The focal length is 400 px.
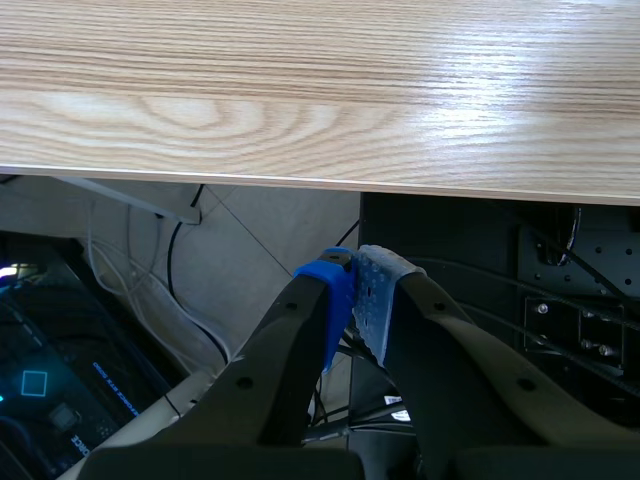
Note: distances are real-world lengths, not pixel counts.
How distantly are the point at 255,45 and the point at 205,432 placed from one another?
0.170 meters

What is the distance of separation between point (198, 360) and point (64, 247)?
1.262ft

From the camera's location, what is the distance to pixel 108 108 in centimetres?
17.7

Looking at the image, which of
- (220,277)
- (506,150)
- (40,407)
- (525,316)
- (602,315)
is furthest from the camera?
(220,277)

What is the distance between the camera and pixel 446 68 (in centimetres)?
17.5

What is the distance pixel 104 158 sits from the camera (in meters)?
0.176

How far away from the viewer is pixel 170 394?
0.673 meters

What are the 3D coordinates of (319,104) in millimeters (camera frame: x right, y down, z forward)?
(-2, -64, 176)

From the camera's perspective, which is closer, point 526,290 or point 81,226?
point 526,290

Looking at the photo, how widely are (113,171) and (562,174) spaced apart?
20.0cm

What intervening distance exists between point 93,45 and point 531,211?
0.392m

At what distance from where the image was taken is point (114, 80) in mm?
177

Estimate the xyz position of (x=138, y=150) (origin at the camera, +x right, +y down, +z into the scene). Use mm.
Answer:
(-83, -44, 176)

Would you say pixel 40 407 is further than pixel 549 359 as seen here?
Yes

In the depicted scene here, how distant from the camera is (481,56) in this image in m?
0.175

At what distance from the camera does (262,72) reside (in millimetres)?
177

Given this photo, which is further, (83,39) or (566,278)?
(566,278)

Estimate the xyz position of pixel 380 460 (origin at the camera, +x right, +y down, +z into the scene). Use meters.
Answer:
(0.059, 0.216, 0.398)

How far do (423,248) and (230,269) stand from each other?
600 mm

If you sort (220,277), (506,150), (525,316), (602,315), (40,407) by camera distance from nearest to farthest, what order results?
(506,150)
(602,315)
(525,316)
(40,407)
(220,277)

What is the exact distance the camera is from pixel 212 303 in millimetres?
908

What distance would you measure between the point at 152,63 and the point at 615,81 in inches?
8.21

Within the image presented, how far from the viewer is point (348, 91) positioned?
17.6 centimetres
